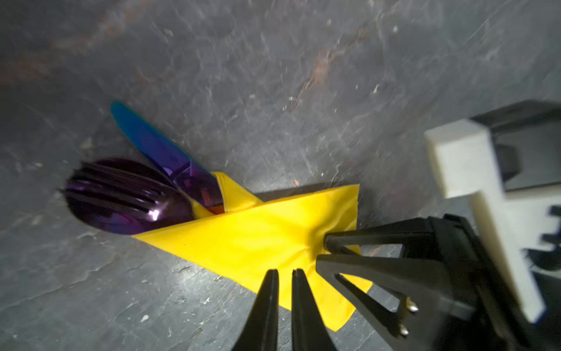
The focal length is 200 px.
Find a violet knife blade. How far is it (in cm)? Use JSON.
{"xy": [191, 178], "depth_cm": 12.4}
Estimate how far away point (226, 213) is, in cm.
13.2
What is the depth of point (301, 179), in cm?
15.8
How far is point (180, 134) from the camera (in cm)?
12.3
